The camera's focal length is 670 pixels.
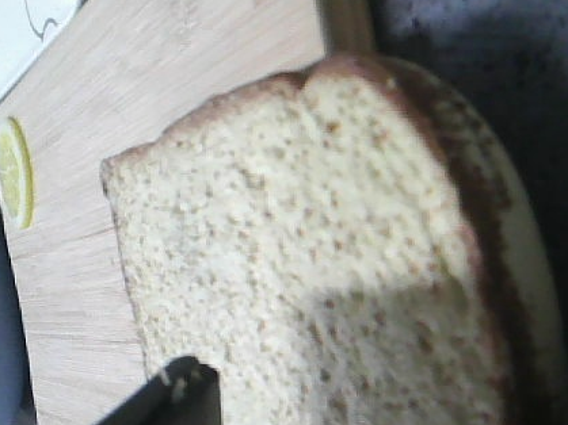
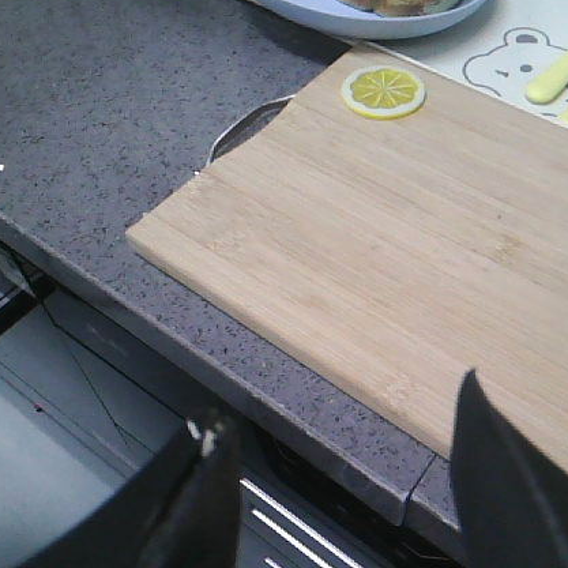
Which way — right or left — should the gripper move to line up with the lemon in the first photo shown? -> Left.
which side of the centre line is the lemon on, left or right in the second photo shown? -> Right.
